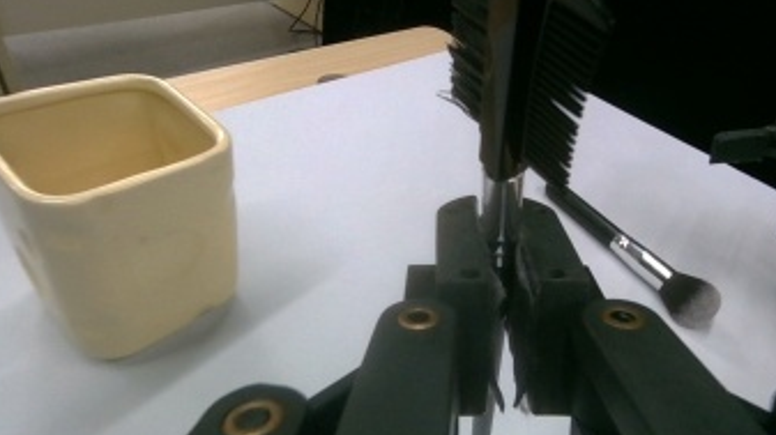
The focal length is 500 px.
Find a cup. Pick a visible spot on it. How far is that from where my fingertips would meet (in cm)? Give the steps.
Where the fingertips would meet: pixel (487, 240), depth ≈ 11.4 cm
Cup: pixel (104, 208), depth ≈ 18.7 cm
Forward = object depth - fingertip depth = 18.7 - 11.4 = 7.3 cm
Right of the fingertips ≈ -13.8 cm
Down from the fingertips ≈ -0.7 cm
Total distance = √(forward² + right² + down²) = √(7.3² + (-13.8)² + (-0.7)²) = 15.6 cm
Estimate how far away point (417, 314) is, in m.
0.073
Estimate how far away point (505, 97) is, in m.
0.078
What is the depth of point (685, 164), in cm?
54.1
